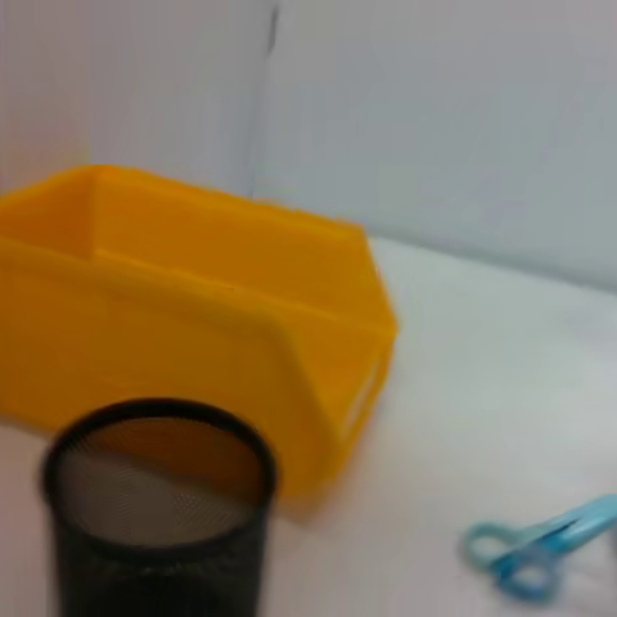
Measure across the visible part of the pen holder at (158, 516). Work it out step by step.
Physical size ≈ 7.1 cm
Opposite edges: (49, 507), (270, 507)
Apparent size = 270 - 49 = 221 px
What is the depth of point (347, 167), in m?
0.797
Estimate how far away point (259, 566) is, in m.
0.286
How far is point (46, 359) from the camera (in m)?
0.417
